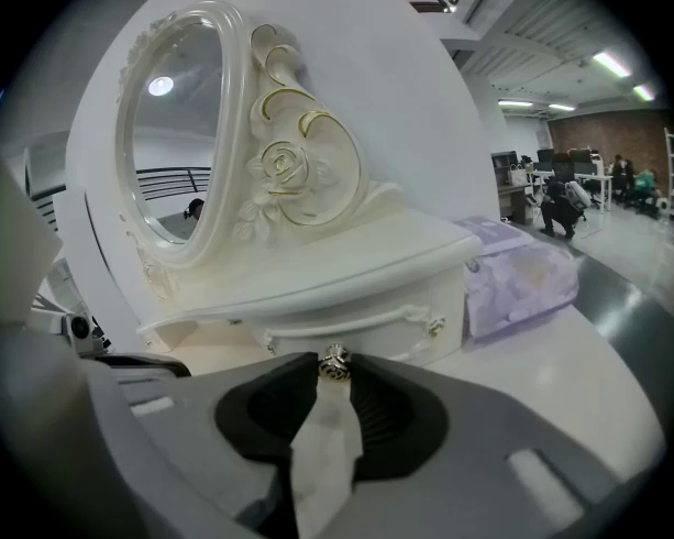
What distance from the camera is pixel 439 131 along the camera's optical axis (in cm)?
15.9

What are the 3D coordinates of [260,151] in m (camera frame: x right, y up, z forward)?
(-0.099, 0.153, 0.177)

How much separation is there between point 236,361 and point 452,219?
0.366 m

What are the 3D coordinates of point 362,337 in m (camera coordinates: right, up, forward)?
(0.017, -0.046, 0.106)

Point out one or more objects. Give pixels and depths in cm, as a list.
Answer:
- little metal drawer knob (335,363): 10.0 cm
- small drawer (406,328): 10.2 cm

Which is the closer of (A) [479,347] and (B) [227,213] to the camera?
(A) [479,347]

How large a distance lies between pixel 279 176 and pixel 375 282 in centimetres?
16.4

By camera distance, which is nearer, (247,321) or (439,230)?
(439,230)

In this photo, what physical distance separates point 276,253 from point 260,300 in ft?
0.501

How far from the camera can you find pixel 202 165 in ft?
10.159

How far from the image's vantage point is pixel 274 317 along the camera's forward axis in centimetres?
11.6

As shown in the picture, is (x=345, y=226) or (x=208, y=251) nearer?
(x=345, y=226)

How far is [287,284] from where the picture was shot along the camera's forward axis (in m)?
0.105

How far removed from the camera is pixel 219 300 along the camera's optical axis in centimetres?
13.8

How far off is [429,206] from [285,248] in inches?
8.22

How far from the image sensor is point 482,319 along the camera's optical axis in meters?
0.086

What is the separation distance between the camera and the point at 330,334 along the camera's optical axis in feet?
0.363

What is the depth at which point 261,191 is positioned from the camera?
0.656 ft
